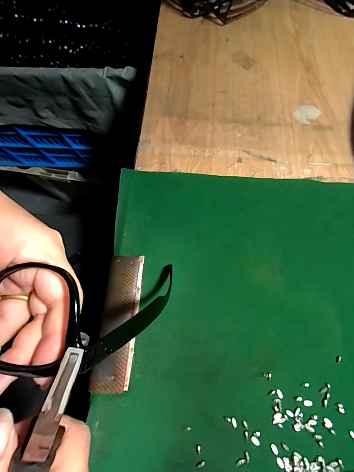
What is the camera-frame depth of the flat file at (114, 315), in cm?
24.3
